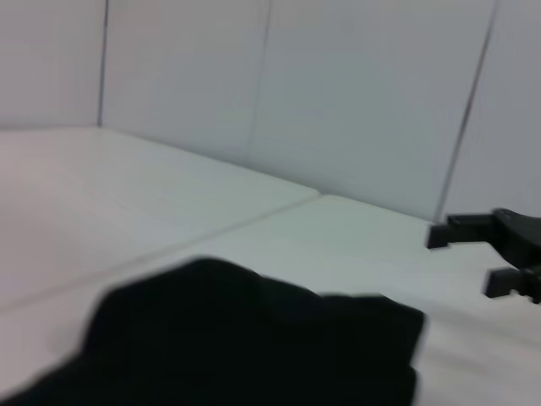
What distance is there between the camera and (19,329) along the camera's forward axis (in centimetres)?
37.9

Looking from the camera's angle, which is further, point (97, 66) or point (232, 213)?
point (97, 66)

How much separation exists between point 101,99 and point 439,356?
0.883 m

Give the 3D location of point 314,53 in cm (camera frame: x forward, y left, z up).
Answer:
(86.6, -8.3, 25.5)

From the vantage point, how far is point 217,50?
0.947m

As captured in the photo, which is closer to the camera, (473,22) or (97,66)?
(473,22)

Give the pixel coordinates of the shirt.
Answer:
(254, 339)

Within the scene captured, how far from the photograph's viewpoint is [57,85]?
0.978 m

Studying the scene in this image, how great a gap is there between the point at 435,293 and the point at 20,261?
415mm

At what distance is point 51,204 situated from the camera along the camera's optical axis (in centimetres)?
63.2

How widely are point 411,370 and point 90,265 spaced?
0.303m

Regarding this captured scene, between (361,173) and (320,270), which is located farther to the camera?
(361,173)

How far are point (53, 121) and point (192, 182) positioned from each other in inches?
14.08

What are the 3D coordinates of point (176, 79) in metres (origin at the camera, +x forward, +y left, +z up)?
(1.000, 0.172, 0.243)

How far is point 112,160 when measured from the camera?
869 mm

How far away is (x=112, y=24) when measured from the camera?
1.036 metres

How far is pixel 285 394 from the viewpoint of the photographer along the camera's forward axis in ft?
1.105

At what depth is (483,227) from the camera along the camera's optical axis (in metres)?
0.443
